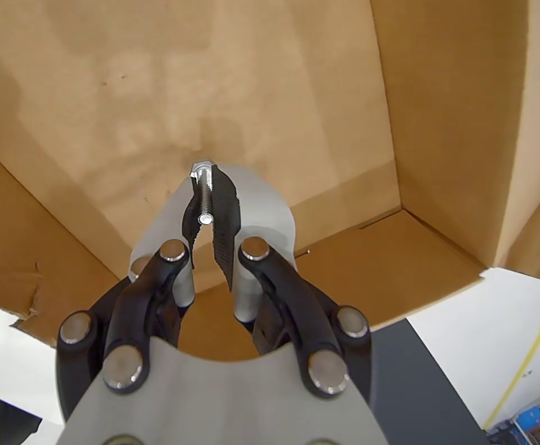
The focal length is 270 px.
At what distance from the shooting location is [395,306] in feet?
0.536

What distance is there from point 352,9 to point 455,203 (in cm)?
11.0

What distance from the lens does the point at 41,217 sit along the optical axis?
0.133 metres

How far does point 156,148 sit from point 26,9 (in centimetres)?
7.9

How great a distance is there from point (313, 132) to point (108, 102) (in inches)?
4.19

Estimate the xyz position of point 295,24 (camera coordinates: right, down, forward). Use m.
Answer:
(0.012, -0.090, 0.113)

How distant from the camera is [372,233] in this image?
0.643 feet

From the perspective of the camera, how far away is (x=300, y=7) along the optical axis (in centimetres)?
11.0

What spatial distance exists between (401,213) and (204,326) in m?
0.156

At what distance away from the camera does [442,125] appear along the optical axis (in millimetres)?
128

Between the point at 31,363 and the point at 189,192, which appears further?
the point at 31,363

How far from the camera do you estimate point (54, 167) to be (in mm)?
124

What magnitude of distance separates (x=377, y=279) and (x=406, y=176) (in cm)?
6.5

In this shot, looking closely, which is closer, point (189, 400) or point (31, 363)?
point (189, 400)

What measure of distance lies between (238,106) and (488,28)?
0.100 m

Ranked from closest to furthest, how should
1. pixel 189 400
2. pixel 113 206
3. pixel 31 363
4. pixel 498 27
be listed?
pixel 189 400 → pixel 498 27 → pixel 113 206 → pixel 31 363

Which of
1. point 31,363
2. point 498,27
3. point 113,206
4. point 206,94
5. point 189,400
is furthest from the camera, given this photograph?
point 31,363

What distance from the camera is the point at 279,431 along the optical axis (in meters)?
0.055

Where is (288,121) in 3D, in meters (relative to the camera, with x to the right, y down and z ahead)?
(0.009, -0.053, 0.142)

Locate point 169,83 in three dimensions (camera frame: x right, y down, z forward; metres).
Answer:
(-0.048, -0.065, 0.114)

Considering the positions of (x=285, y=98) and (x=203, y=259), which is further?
(x=203, y=259)

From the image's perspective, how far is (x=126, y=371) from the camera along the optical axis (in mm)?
56

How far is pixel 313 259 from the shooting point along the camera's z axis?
19.9 cm
